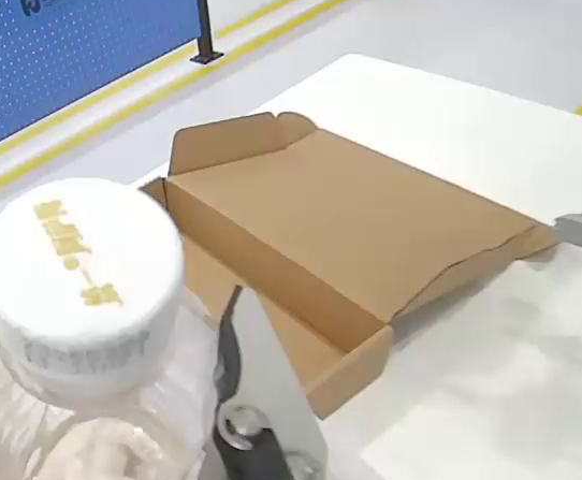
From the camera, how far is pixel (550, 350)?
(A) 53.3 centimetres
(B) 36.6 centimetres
(A) 53.3 centimetres
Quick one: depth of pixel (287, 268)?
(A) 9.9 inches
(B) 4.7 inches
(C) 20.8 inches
(C) 20.8 inches
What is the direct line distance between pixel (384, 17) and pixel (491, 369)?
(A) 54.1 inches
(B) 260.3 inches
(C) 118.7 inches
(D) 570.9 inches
(C) 118.7 inches
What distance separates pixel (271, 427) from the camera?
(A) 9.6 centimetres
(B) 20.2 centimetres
(A) 9.6 centimetres
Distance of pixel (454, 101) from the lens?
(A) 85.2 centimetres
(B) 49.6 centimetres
(A) 85.2 centimetres
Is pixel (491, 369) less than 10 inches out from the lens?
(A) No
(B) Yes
(A) No
